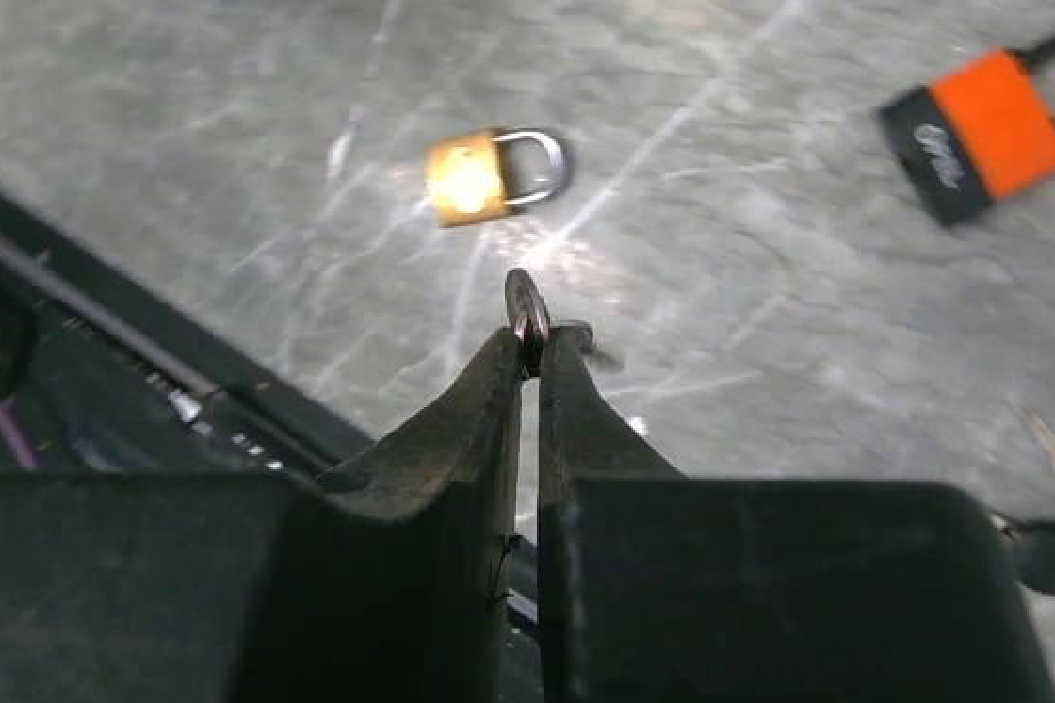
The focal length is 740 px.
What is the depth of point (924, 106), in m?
0.235
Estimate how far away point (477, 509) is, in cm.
7.1
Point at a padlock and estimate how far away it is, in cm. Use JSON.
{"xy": [973, 138], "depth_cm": 23.0}
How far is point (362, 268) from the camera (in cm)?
34.0
